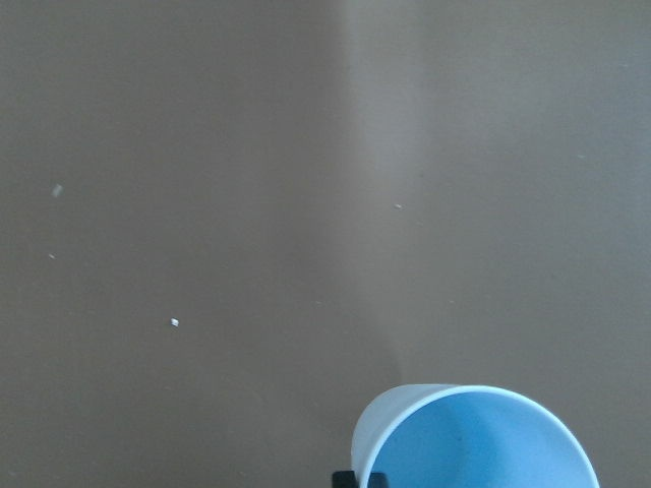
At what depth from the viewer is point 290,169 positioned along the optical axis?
0.279m

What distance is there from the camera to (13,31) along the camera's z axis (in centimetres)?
26.9

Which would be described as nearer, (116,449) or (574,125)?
(116,449)

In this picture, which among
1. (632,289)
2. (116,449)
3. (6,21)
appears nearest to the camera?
(116,449)

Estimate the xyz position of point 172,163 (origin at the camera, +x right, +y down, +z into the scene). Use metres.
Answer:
(-0.088, -0.048, 0.270)

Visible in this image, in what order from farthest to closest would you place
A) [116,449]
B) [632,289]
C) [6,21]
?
1. [632,289]
2. [6,21]
3. [116,449]

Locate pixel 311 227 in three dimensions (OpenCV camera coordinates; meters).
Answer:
(-0.008, -0.011, 0.276)

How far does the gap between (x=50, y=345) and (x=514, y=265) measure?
0.266 m

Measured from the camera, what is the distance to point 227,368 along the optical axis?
26.0cm

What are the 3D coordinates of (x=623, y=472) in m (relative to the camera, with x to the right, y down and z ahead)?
(0.178, 0.135, 0.281)

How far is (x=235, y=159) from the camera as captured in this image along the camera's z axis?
27.5cm

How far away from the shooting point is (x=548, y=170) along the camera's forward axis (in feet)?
0.980

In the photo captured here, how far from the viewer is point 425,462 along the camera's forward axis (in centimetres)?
24.5

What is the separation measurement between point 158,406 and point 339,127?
7.39 inches

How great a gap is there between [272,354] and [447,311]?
0.105 m

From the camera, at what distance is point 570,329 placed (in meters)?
0.288

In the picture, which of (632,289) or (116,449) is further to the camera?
(632,289)

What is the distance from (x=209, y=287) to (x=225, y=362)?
0.139 ft

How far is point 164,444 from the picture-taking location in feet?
0.823

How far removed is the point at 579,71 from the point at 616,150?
5.8cm

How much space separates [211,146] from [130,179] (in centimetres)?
4.8

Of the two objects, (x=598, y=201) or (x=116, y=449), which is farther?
(x=598, y=201)

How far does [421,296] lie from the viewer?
27.9 centimetres
